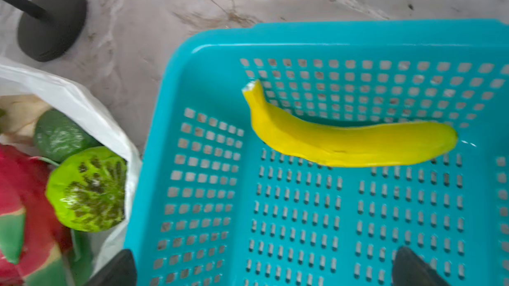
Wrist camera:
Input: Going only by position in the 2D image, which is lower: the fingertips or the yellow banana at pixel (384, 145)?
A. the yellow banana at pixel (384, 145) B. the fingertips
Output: B. the fingertips
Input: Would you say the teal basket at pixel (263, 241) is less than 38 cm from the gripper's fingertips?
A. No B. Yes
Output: B. Yes
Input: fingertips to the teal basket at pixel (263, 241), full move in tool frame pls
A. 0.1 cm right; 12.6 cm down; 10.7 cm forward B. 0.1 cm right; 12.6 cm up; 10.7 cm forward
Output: A. 0.1 cm right; 12.6 cm down; 10.7 cm forward
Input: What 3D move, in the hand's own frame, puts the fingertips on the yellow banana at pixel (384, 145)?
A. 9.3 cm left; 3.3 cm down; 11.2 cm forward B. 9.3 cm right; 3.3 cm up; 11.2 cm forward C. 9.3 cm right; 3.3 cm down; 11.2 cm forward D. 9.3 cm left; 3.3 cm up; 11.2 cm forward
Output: C. 9.3 cm right; 3.3 cm down; 11.2 cm forward
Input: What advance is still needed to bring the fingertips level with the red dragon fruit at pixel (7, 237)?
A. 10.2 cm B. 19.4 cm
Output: A. 10.2 cm
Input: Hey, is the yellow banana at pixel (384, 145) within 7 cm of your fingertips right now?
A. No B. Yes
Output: A. No
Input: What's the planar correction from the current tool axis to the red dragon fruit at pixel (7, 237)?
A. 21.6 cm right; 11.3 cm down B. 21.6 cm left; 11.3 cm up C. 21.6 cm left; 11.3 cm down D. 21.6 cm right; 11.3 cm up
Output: C. 21.6 cm left; 11.3 cm down
